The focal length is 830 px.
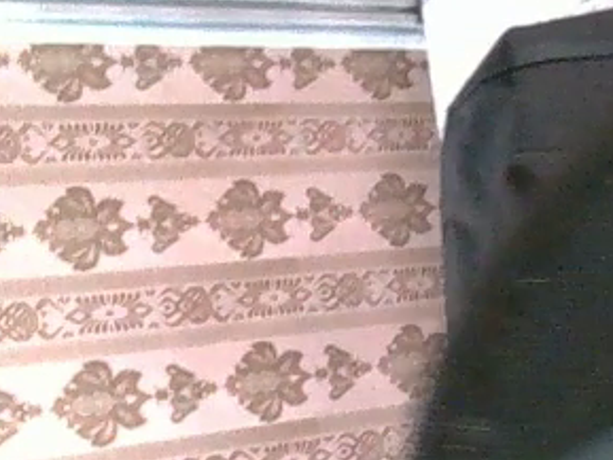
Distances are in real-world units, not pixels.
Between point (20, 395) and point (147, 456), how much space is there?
0.108 meters

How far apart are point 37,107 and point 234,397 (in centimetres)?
28.5

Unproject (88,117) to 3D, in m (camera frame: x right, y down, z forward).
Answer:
(-0.176, -0.091, 0.725)

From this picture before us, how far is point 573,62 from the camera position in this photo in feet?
1.128

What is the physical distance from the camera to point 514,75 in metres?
0.380

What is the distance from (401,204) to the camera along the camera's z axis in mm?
774

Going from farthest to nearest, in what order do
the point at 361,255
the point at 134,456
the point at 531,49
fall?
the point at 361,255 → the point at 134,456 → the point at 531,49

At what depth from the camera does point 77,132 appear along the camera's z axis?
72.0cm

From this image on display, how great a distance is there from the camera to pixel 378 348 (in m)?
0.743

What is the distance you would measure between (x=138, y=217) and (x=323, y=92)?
201 millimetres

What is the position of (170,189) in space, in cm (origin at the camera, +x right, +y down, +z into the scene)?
(-11.2, -3.2, 72.9)

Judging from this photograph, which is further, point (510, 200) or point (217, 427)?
point (217, 427)

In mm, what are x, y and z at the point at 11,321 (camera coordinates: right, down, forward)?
(-227, 73, 682)

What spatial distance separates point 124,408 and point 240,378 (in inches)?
3.76

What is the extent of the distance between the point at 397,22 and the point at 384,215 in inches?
7.09

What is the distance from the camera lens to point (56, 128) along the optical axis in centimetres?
71.7

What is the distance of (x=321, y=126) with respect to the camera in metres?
0.771

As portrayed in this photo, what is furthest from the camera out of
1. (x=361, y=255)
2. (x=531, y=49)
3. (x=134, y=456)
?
(x=361, y=255)

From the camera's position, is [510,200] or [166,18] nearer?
[510,200]

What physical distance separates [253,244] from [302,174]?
7.8 cm

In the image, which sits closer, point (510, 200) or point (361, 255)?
point (510, 200)

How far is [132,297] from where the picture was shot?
705 millimetres

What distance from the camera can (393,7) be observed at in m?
0.779
